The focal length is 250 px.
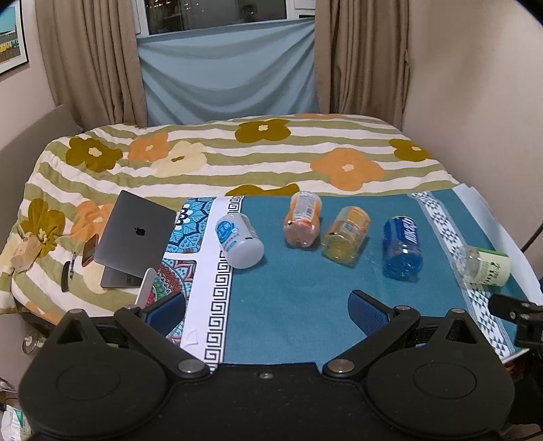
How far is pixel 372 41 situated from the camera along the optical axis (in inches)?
41.61

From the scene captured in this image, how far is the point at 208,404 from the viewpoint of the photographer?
4.7 cm

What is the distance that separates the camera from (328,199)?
514 mm

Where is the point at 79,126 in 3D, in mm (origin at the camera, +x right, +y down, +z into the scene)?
(-1259, -733, 1242)

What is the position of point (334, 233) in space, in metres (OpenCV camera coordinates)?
(0.101, -0.003, 0.368)

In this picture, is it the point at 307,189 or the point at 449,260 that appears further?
the point at 307,189

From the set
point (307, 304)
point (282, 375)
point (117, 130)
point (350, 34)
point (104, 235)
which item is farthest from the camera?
point (117, 130)

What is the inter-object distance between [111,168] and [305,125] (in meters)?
0.960

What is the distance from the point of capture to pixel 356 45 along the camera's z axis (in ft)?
3.556

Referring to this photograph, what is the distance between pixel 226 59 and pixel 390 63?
1009 mm

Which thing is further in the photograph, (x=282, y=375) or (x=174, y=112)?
(x=174, y=112)

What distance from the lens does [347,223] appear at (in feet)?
1.237

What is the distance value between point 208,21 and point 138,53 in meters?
0.460

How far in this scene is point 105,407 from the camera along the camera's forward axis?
3.8cm

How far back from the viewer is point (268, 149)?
1.022m

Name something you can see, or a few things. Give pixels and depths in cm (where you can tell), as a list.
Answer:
- teal cloth [288, 292]: 36.9 cm
- phone [89, 249]: 69.8 cm
- grey laptop [134, 237]: 64.4 cm
- wall [475, 101]
- flowered bedspread [238, 159]: 99.5 cm

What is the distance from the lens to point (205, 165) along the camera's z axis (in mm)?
974

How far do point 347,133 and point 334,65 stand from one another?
1.785 feet
